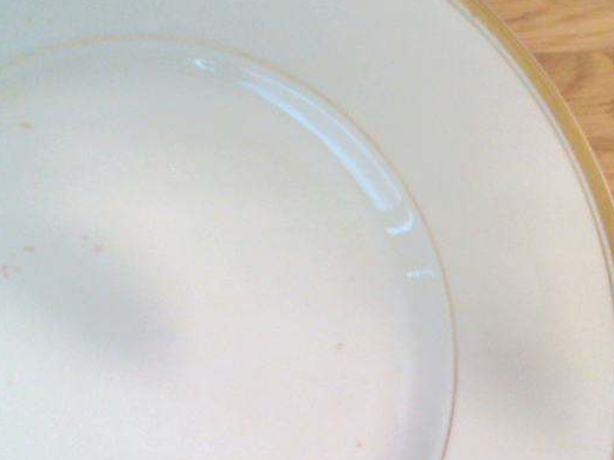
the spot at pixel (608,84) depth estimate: 197 millimeters
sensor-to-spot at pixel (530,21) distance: 198 millimeters
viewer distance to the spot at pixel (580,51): 197 millimeters
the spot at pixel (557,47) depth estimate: 197 millimeters
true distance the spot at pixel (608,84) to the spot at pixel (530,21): 28 millimeters
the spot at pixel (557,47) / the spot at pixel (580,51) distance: 6 millimeters
